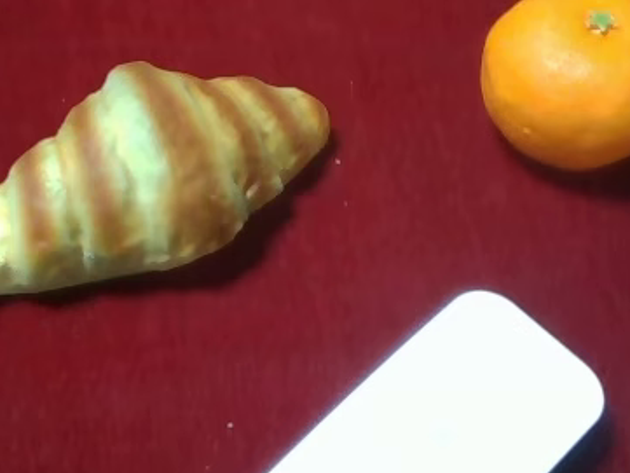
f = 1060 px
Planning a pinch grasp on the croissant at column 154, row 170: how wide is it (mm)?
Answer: 71mm
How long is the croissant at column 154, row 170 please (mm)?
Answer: 119mm
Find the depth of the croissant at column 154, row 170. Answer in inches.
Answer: 14.6in
